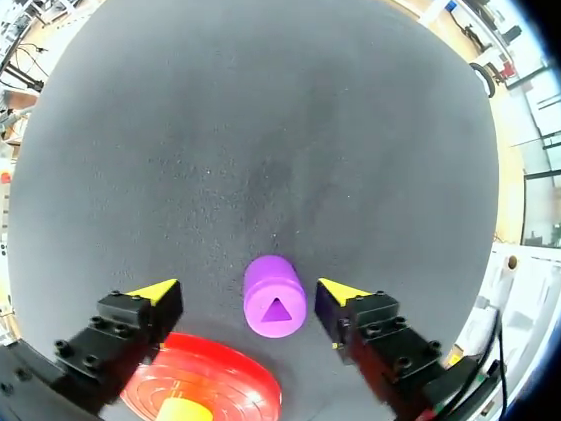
Input: How far do you reckon the spot at pixel column 208, row 229 is from the small purple plastic cylinder at column 274, row 295?
Output: 7.1 centimeters
Input: ok so the small purple plastic cylinder at column 274, row 295 and the spot at pixel column 234, row 265, which one is further away from the camera in this shot
Output: the spot at pixel column 234, row 265
Input: What's the camera's distance to the spot at pixel column 363, row 52?
Output: 14.8 centimeters
